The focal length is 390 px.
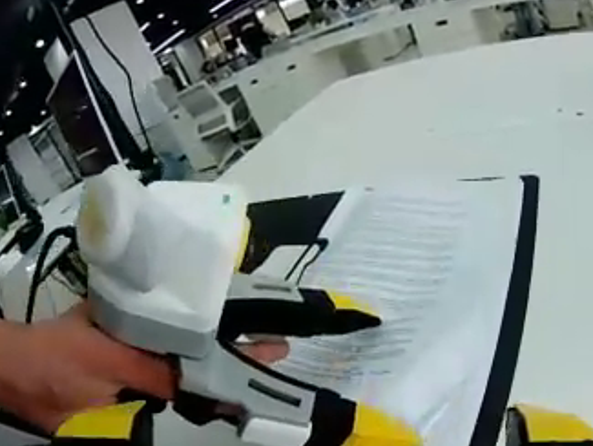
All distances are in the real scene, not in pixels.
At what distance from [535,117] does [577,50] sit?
39.9 cm

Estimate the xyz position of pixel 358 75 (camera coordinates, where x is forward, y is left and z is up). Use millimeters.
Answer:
(1147, -190, 466)

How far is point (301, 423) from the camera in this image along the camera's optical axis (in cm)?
16.0

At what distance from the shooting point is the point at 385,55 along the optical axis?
377.5 centimetres

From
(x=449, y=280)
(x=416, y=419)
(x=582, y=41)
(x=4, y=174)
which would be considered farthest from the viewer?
(x=4, y=174)

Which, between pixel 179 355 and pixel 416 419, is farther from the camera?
pixel 416 419

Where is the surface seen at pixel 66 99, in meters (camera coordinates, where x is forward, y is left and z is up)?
(0.639, 0.456, 0.248)

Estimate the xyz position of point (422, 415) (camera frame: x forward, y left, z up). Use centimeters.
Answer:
(19.4, -7.2, -11.0)

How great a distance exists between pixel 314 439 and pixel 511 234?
0.769 feet

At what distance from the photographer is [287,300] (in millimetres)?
245

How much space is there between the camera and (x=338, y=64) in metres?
2.867

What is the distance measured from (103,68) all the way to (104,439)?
4.719m

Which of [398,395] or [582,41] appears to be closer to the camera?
[398,395]

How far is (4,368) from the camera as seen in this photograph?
15.4 cm

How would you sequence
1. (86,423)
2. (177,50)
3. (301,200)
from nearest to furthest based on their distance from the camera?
(86,423) < (301,200) < (177,50)

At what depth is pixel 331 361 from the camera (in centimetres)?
26.8

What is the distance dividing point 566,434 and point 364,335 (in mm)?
184

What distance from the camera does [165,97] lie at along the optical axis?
142.82 inches

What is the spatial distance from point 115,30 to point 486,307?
512.5 cm

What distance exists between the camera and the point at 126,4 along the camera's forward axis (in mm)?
4213

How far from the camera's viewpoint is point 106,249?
0.440ft

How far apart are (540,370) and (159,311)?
21.7cm

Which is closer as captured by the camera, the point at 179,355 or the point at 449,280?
the point at 179,355
